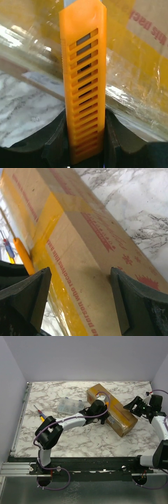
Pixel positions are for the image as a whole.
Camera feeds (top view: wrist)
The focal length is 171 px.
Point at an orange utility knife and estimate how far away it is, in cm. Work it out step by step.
Pixel: (84, 71)
Endpoints: (63, 78), (105, 78)
Span in pixels = 105 - 63 = 42 px
Real span: about 2.2 cm
Distance from the camera = focal length * real span / span in pixels = 171 * 2.2 / 42 = 9.0 cm
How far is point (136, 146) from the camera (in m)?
0.070
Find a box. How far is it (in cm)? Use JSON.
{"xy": [164, 58], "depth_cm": 13.2}
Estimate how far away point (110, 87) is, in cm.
11.2
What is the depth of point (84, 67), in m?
0.087
